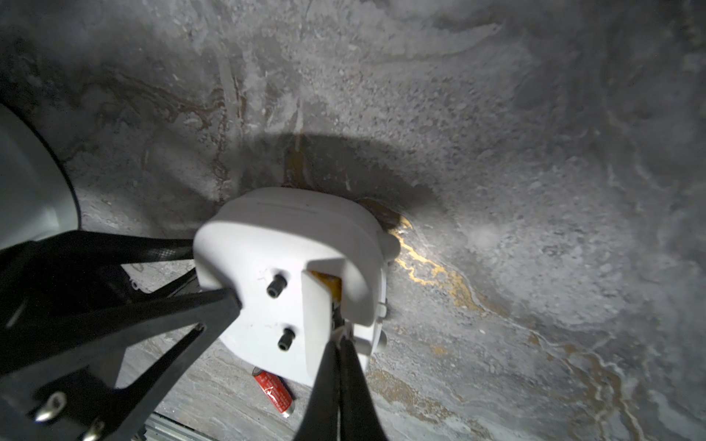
Check: the red battery near (273, 393) nearer than 290 millimeters to camera?
Answer:
yes
Check: pixel (142, 93) nearer than 88 millimeters to camera?
Answer:
no
Check: pixel (455, 95) nearer than 73 millimeters to camera?
Answer:
no
Check: pixel (363, 363) nearer than 300 millimeters to camera?
Answer:
yes
Check: pixel (552, 240) nearer than 60 millimeters to camera?
Answer:
no
Check: pixel (496, 49) nearer than 45 millimeters to camera?
Answer:
no
